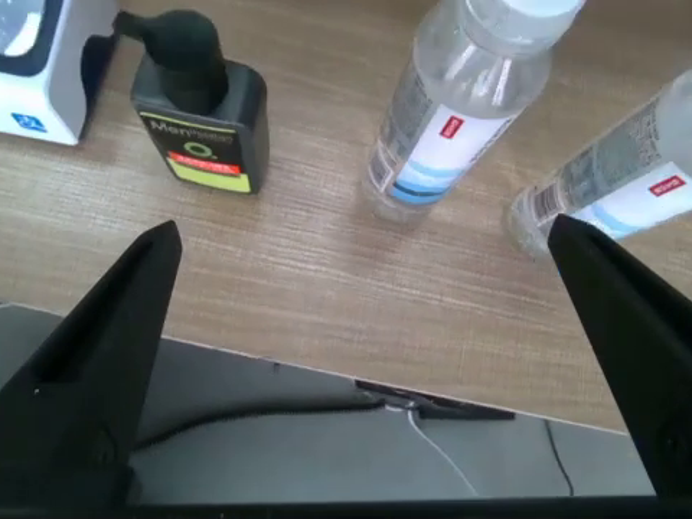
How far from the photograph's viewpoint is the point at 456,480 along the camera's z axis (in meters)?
1.06

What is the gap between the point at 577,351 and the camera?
34.0cm

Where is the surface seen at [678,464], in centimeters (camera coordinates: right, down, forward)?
(5.5, 3.4, 8.0)

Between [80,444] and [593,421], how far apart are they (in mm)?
346

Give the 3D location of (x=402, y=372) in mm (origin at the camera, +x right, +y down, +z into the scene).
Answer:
(38, 76, 319)

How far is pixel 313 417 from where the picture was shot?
104.4cm

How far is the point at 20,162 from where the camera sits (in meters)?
0.31

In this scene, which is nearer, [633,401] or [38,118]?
[633,401]

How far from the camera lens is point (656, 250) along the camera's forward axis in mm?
365

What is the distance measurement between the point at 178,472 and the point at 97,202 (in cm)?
85.6

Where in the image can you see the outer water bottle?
[652, 152]

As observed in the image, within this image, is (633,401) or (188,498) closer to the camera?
(633,401)

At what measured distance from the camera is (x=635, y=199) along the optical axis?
0.760 ft

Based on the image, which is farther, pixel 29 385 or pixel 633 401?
pixel 633 401

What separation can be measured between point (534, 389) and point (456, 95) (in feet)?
0.74

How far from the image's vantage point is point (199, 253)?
318 millimetres

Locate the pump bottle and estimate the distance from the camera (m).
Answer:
[201, 123], 0.234 m

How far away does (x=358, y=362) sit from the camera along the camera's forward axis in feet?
1.04

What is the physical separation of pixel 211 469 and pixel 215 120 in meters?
0.95
